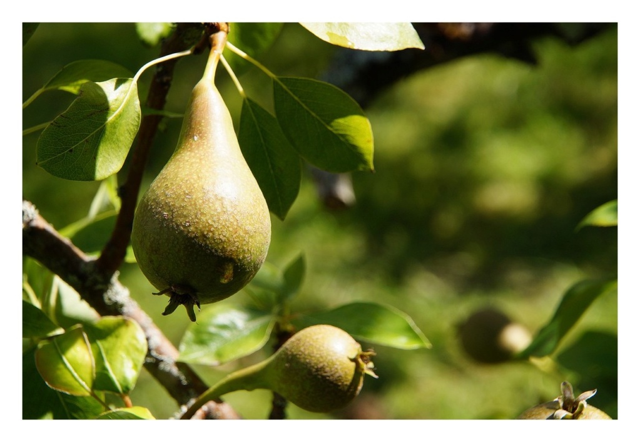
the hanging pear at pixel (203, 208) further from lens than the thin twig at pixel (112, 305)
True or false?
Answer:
false
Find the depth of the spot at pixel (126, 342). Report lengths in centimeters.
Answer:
Estimated at 39.9 cm.
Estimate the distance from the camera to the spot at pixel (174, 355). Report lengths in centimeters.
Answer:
It's 43.0 cm away.
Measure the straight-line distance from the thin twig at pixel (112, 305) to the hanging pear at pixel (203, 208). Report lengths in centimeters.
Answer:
Estimated: 12.6 cm.
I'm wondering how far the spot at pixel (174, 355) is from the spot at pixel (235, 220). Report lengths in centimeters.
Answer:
Around 13.6 cm, point to point.
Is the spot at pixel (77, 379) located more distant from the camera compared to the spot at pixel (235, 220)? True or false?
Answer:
true
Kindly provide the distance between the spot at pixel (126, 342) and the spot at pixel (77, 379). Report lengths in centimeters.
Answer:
I'd say 2.4 cm.
